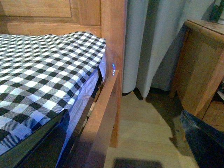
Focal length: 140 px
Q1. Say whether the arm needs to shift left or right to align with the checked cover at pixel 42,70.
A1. left

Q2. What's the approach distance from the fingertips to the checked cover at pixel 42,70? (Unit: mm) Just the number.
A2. 121

